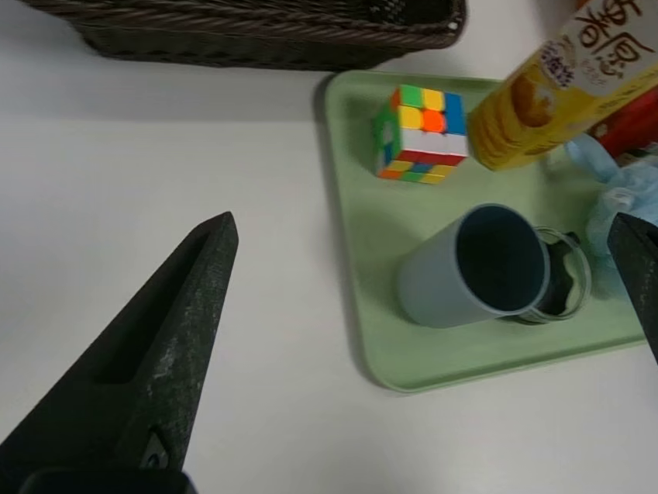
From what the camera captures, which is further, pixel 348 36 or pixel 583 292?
pixel 583 292

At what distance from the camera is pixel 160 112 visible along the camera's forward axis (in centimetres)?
38.2

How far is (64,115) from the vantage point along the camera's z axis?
1.190ft

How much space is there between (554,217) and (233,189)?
0.971 feet

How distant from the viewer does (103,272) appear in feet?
1.129

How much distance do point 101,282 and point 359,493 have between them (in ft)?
0.739

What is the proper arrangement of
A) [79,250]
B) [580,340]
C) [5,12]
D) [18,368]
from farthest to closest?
1. [580,340]
2. [5,12]
3. [79,250]
4. [18,368]

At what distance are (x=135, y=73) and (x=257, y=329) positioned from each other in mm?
211

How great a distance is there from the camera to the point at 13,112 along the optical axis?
1.164 feet

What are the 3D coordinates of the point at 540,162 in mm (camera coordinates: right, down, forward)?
(207, -83, 470)

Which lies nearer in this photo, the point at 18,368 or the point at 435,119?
the point at 18,368

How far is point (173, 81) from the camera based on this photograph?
0.390 meters

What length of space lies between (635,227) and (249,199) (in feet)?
1.007

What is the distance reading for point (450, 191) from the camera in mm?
433

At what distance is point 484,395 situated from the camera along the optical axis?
1.290 feet

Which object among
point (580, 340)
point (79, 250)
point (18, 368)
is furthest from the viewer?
point (580, 340)

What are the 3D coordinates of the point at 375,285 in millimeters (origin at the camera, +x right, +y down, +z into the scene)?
(37, 30, 391)

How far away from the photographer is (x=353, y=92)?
16.93 inches

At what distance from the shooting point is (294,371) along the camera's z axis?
360 mm

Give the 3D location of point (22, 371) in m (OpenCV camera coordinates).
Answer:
(-0.182, 0.075, 0.318)

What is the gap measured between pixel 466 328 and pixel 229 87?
0.271 meters

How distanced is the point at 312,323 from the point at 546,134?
235 mm

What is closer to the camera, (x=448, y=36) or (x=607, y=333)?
(x=448, y=36)
